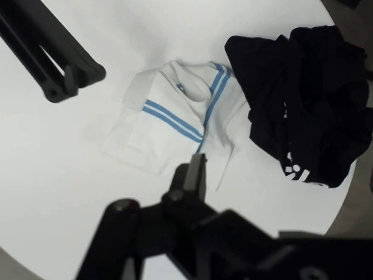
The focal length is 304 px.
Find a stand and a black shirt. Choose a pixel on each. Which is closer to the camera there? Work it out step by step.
Stand: pixel (27, 27), depth: about 35.0 cm
Black shirt: pixel (312, 98), depth: about 51.9 cm
Comparison: 35.0 < 51.9
Closer: stand
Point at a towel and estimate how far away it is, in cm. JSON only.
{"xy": [172, 134], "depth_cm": 59.7}
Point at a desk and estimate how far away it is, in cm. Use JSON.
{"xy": [27, 160], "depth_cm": 66.7}
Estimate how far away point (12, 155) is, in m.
0.666
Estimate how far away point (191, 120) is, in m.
0.556
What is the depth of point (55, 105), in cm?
62.3
